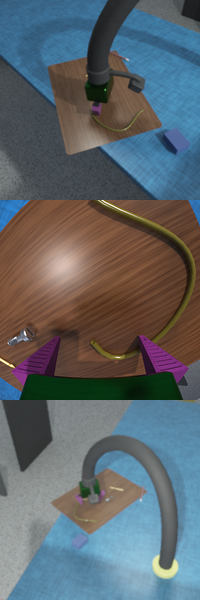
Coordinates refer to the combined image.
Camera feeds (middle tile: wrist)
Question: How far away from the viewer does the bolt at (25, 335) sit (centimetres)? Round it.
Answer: roughly 11 centimetres

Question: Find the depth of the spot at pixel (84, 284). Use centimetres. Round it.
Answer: roughly 10 centimetres

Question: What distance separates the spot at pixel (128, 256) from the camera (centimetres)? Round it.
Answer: roughly 9 centimetres

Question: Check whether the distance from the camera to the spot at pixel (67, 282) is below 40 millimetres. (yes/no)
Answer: no

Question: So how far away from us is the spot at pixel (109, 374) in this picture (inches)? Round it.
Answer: roughly 6 inches

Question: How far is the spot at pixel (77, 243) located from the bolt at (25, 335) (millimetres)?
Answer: roughly 95 millimetres

